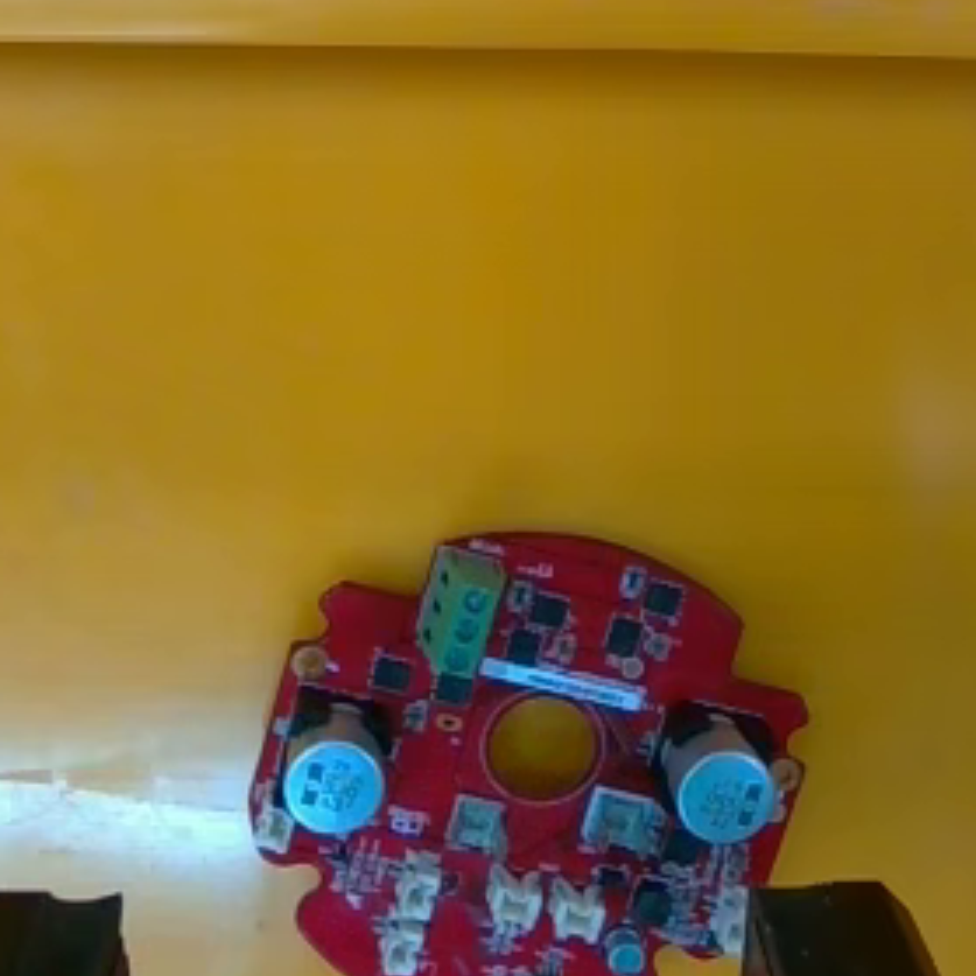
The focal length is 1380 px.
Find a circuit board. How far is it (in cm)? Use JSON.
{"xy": [522, 785], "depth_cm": 23.7}
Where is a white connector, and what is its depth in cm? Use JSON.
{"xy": [575, 918], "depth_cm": 23.3}
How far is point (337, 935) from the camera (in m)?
0.236
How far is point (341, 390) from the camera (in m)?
0.222
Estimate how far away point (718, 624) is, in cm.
23.2
